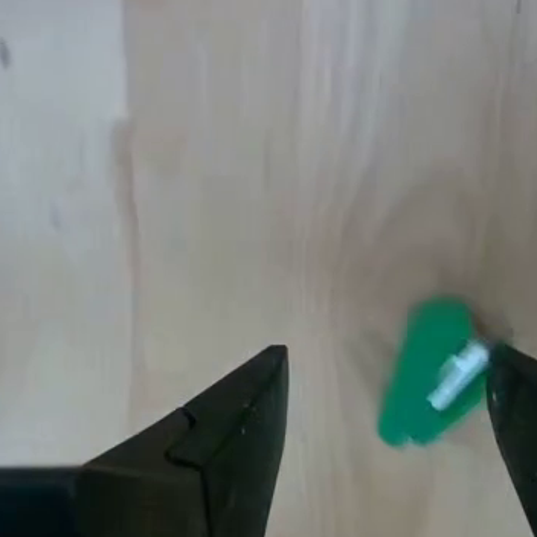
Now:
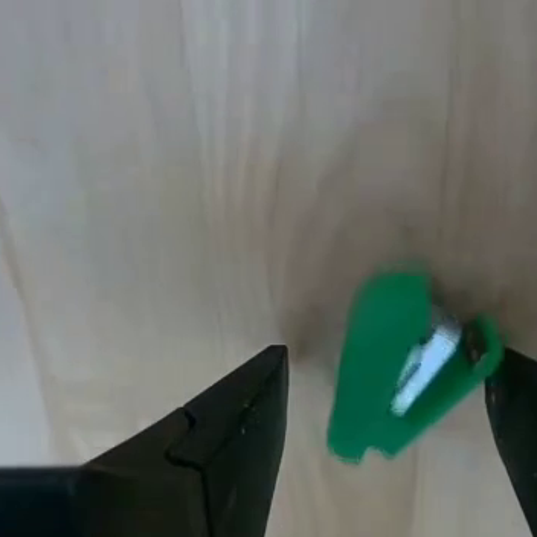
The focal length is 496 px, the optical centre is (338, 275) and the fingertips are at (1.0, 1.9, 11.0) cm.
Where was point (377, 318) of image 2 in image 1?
[418, 331]
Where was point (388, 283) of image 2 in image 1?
[429, 308]
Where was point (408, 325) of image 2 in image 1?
[444, 338]
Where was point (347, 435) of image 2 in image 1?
[394, 425]
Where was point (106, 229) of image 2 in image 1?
[213, 250]
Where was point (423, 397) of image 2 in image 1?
[458, 397]
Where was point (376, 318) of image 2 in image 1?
[417, 331]
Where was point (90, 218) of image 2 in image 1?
[204, 240]
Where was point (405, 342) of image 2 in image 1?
[442, 351]
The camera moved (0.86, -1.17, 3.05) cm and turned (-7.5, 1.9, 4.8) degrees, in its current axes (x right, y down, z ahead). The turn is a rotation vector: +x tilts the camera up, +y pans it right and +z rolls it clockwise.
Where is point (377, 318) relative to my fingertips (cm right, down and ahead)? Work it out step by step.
Match in image 1: (418, 331)
Lens distortion: small
Without the rotation = (418, 331) rotated by (7.5, -1.9, -4.8) degrees = (402, 260)
Parallax in y = 260 - 318 = -58 px
Pixels from centre = 260 - 275 = -15 px
Depth = (focal length · move down - pixels from centre · move ahead) / parallax = (496 · (-1.17) - (-15) · 3.05) / (-58) = (-580.32 - (-45.75)) / (-58) = -534.57 / (-58) = 9.2 cm
Right of the camera = (x - centre x) · depth / focal length = (377 - 338) · 9.2 / 496 = 0.7 cm
Down from the camera = (y - centre y) · depth / focal length = (318 - 275) · 9.2 / 496 = 0.8 cm
Offset = (right, down, depth) - fingertips = (0.7, 0.8, 9.2) - (1.0, 1.9, 11.0) = (-0.3, -1.1, -1.8) cm
Between the fingers? maybe
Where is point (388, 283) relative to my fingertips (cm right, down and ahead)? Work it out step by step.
Match in image 1: (429, 308)
Lens distortion: small
Without the rotation = (429, 308) rotated by (7.5, -1.9, -4.8) degrees = (412, 236)
Parallax in y = 236 - 283 = -47 px
Pixels from centre = 236 - 275 = -39 px
Depth = (focal length · move down - pixels from centre · move ahead) / parallax = (496 · (-1.17) - (-39) · 3.05) / (-47) = (-580.32 - (-118.95)) / (-47) = -461.37 / (-47) = 9.8 cm
Right of the camera = (x - centre x) · depth / focal length = (388 - 338) · 9.8 / 496 = 1.0 cm
Down from the camera = (y - centre y) · depth / focal length = (283 - 275) · 9.8 / 496 = 0.2 cm
Offset = (right, down, depth) - fingertips = (1.0, 0.2, 9.8) - (1.0, 1.9, 11.0) = (0.0, -1.7, -1.2) cm
Between the fingers? no
